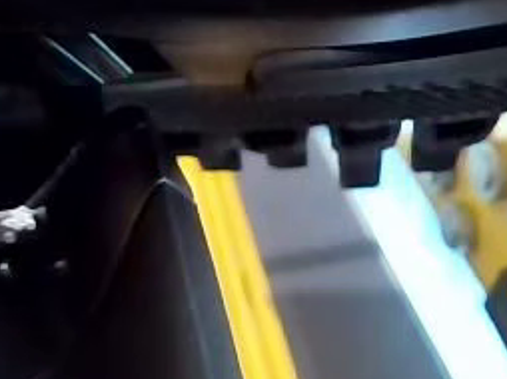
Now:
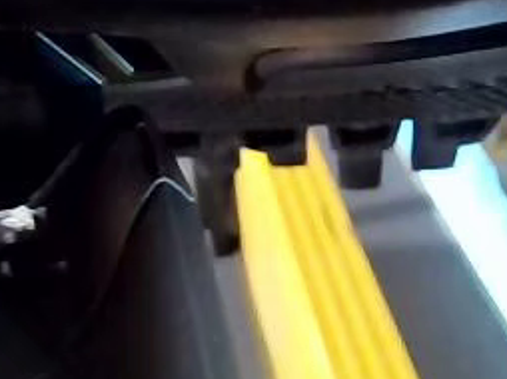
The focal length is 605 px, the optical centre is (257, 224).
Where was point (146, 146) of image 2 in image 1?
on the gripper
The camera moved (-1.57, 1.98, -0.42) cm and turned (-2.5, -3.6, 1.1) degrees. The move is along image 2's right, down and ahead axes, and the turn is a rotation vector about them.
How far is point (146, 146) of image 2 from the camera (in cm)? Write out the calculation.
Same point in image 1: it moves with the camera, so can't triangulate
Depth by eye ≈ 7.0 cm
